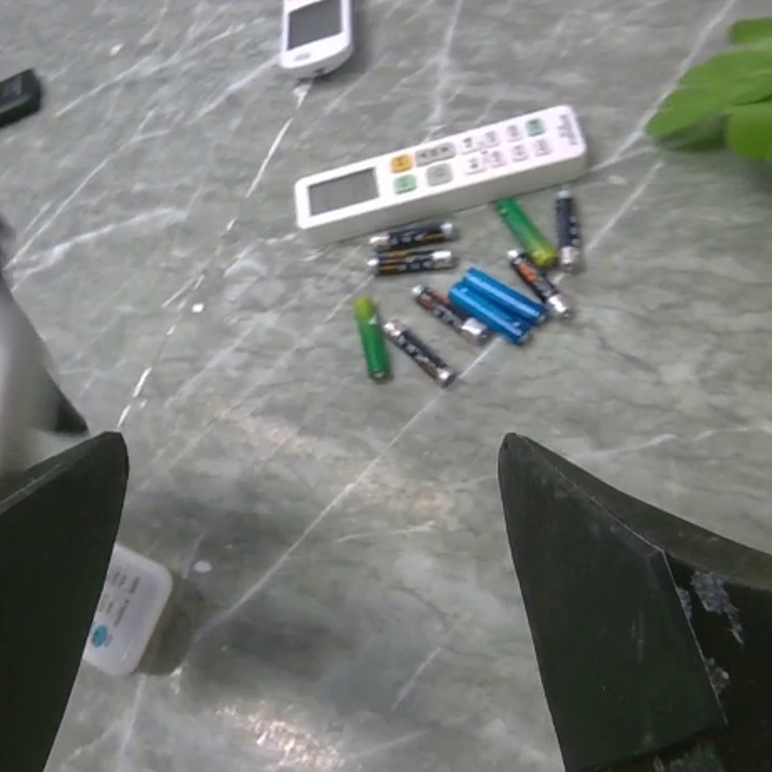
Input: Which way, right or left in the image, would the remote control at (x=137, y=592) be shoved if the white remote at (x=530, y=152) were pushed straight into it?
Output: Left
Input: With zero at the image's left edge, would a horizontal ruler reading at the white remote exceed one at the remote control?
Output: Yes
